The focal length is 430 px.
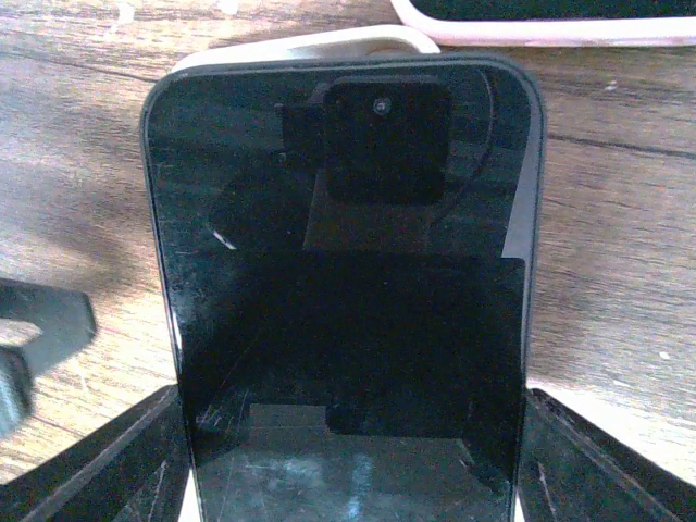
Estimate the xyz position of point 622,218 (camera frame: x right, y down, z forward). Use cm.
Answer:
(6.6, -1.0, 10.0)

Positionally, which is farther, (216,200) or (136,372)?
(136,372)

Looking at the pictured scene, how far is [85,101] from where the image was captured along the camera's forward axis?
0.130 meters

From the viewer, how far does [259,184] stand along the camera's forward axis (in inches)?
3.04

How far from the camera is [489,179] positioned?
76mm

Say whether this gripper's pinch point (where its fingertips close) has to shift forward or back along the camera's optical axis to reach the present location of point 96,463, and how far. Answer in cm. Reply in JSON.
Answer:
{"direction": "back", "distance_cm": 3.4}

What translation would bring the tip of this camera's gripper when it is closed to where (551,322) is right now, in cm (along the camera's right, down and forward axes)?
(5.2, -1.8, 1.5)

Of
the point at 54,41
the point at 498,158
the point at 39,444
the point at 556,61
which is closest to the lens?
the point at 498,158

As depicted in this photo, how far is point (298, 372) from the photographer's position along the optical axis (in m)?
0.088

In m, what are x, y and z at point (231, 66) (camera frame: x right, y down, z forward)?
(-0.020, -0.033, 0.073)

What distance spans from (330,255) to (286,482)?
53 millimetres

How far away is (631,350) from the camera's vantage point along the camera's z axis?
106 millimetres

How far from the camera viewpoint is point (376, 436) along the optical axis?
0.298 feet

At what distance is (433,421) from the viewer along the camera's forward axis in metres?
0.089

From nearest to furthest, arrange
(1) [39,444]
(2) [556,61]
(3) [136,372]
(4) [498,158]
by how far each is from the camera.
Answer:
(4) [498,158]
(2) [556,61]
(3) [136,372]
(1) [39,444]

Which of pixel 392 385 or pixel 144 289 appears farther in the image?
pixel 144 289

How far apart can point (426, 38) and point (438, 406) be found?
0.081 metres

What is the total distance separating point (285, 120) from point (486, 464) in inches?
3.21

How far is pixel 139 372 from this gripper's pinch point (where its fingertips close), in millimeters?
95

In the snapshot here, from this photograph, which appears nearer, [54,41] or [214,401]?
[214,401]

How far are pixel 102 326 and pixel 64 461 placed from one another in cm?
10.3

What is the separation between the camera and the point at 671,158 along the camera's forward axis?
0.094m

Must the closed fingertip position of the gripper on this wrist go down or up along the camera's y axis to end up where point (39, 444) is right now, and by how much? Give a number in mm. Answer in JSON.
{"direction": "down", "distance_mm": 43}

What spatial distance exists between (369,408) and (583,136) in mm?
79

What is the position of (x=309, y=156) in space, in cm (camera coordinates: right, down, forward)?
(-0.7, -1.9, 7.6)

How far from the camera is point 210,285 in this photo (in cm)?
8.2

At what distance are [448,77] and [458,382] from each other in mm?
58
